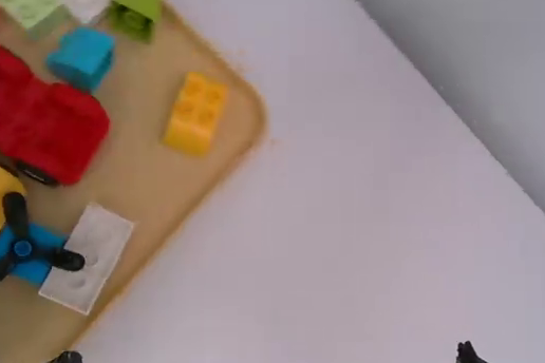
### I need the actual distance from the white plate located at (94, 254) to the black propeller located at (22, 248), not the on-screen one.
1: 0.9 inches 2: 2.9 inches 3: 1.6 inches 4: 0.5 inches
3: 1.6 inches

### What's the small yellow brick's width?
1: 0.6 inches 2: 0.9 inches 3: 1.9 inches 4: 1.3 inches
4: 1.3 inches

### how long is the thing, the small yellow brick
1: 0.8 inches 2: 2.3 inches 3: 0.4 inches 4: 1.3 inches
2: 2.3 inches

### I'd like the distance from the camera to the black propeller.
1: 13.1 inches 2: 9.3 inches
2: 9.3 inches

